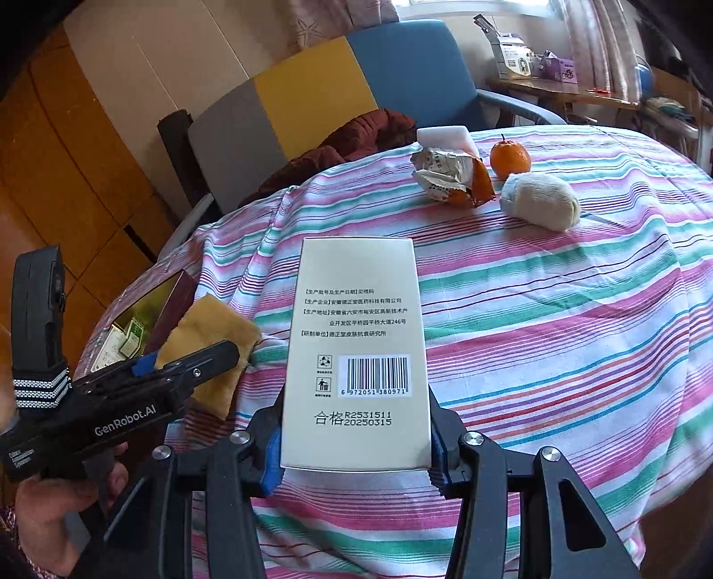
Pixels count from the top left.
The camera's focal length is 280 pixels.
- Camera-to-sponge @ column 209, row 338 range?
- about 0.166 m
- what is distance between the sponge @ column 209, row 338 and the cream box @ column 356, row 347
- about 0.122 m
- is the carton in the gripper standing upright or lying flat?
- It's being held upright.
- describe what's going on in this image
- A gripper holds a pale carton with Chinese text and a barcode over a bed or table covered in striped fabric, with an orange fruit and other small items further back and a chair behind.
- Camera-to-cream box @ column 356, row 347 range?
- about 0.095 m
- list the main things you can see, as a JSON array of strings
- ["pale carton with barcode", "black gripper", "second black gripper labelled GenRobot.AI", "hand", "striped cloth", "orange fruit", "white rolled item", "crumpled wrapper", "white block", "tan cloth-like square", "open dark box", "blue, yellow and grey chair", "dark red fabric", "wooden table", "curtains"]
